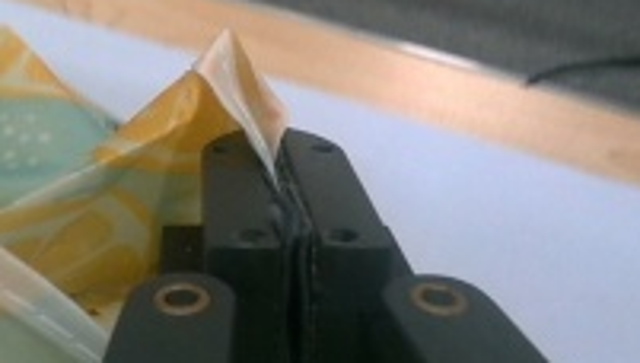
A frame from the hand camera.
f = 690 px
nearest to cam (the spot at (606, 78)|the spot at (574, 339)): spot at (574, 339)
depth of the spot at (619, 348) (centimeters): 27.6
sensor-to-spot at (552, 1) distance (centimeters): 138.5
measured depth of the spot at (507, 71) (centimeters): 126.8
